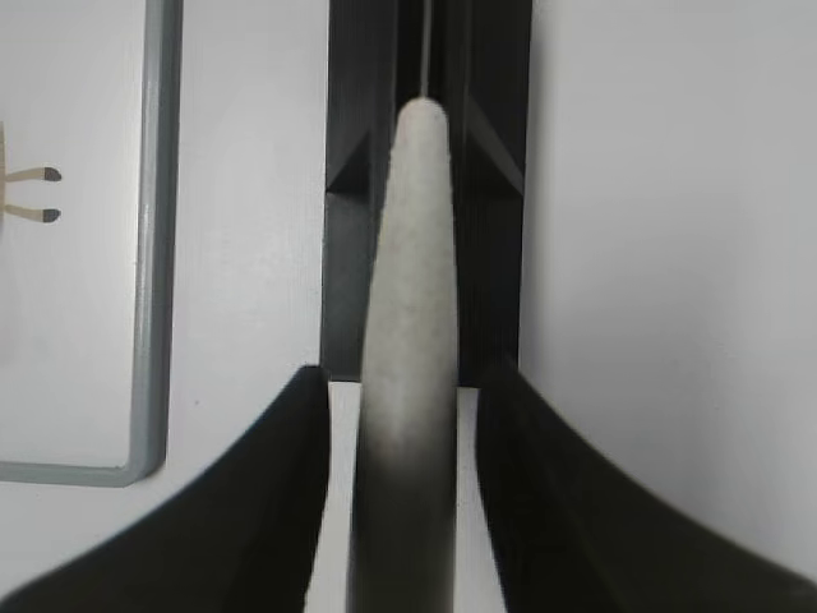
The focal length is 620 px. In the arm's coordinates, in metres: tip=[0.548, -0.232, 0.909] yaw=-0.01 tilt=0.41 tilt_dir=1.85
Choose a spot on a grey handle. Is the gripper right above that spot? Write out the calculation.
Grey handle: at (409, 321)
Spot straight below the gripper: (405, 414)
Offset right in the picture: about 0.003 m
Offset up in the picture: about 0.019 m
Picture right, in the arm's axes = (cos(yaw), sin(yaw)) = (cos(-0.01), sin(-0.01)) = (1.000, -0.010)
Picture up, in the arm's axes = (-sin(yaw), cos(yaw)) = (0.010, 1.000)
Move = offset right * picture right + offset up * picture up = 0.003 * (1.000, -0.010) + 0.019 * (0.010, 1.000) = (0.003, 0.019) m
Goal = tip + move = (0.548, -0.232) + (0.003, 0.019) = (0.551, -0.213) m
Length of the move = sqrt(0.003^2 + 0.019^2) = 0.019 m
Lined up (within 0.02 m)? 0.019 < 0.02, so yes
